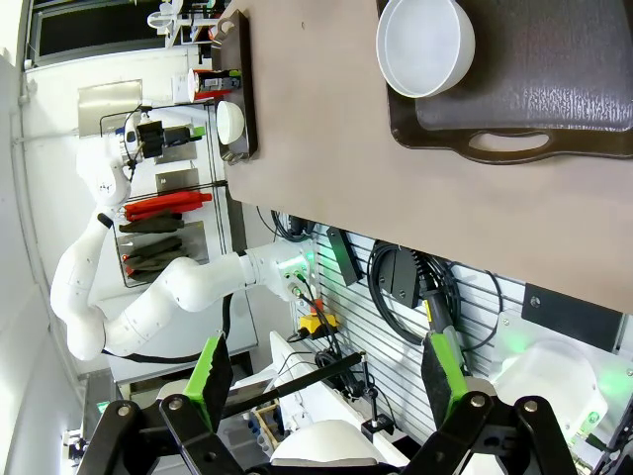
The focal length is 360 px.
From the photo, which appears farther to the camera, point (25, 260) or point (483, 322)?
point (25, 260)

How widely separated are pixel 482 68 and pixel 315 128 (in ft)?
1.125

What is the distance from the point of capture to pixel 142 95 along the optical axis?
3.247m

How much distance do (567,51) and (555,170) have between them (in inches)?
4.03

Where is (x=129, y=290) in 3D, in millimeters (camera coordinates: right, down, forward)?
(-2280, 548, 3915)

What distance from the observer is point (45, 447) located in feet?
7.187

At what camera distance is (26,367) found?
2.354 meters

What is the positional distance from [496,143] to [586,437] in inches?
15.14

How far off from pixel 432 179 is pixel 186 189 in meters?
4.107

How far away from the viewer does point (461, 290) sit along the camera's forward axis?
56.6 cm

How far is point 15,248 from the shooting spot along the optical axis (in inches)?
102.43

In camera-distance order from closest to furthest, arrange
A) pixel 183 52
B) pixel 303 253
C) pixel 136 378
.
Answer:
pixel 303 253, pixel 183 52, pixel 136 378

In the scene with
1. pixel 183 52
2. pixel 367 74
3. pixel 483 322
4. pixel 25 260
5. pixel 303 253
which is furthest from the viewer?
pixel 183 52

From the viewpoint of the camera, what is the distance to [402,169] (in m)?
0.426

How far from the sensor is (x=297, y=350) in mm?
1152

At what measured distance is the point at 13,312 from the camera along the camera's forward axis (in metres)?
2.365

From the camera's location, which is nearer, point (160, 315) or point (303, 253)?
point (160, 315)

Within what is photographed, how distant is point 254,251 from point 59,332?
12.314 ft

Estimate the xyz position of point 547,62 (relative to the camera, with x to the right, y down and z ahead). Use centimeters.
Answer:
(19.0, -15.0, 22.5)

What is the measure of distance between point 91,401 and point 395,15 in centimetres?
475.3

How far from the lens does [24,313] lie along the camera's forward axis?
2591 mm

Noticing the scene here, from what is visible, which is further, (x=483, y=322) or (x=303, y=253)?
(x=303, y=253)

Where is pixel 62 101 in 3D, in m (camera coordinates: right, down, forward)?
(-2.626, -1.482, 2.823)
